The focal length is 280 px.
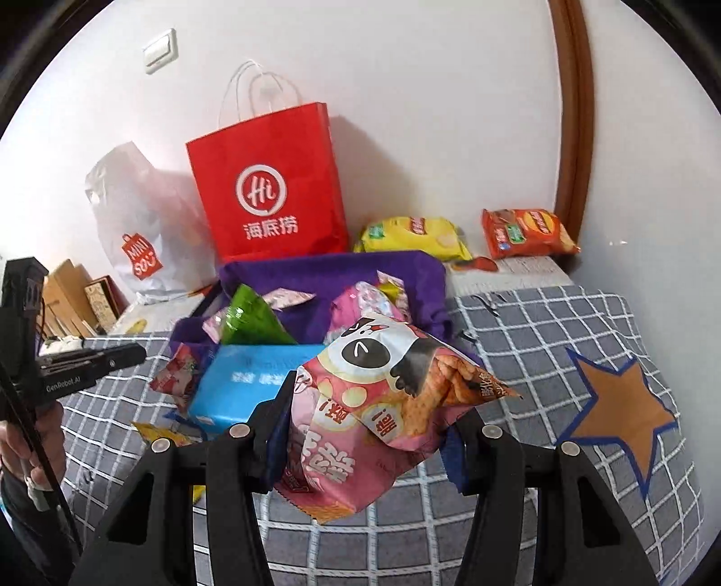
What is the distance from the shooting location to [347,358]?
0.274 ft

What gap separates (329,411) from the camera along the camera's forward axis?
75mm

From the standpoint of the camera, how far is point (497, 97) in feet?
1.167

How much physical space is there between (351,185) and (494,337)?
36.9 centimetres

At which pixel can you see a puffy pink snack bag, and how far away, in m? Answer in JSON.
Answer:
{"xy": [370, 397], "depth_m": 0.075}

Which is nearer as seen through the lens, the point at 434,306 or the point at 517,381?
the point at 517,381

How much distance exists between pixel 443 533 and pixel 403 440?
0.495ft

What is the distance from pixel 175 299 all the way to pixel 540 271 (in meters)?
0.672

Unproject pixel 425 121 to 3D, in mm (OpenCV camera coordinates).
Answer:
(106, -329, 403)

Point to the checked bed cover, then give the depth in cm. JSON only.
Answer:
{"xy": [541, 316], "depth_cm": 30.9}

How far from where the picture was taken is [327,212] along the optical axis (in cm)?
39.6

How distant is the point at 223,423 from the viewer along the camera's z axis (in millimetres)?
187

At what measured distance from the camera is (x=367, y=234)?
44.7 centimetres

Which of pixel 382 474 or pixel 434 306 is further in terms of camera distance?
pixel 434 306

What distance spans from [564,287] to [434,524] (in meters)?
0.364

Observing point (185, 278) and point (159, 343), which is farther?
point (185, 278)

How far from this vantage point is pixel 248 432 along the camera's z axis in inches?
2.83

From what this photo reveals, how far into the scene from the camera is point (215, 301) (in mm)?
396

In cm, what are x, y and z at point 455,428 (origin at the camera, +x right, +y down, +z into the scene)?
(2.7, 3.7, 7.6)
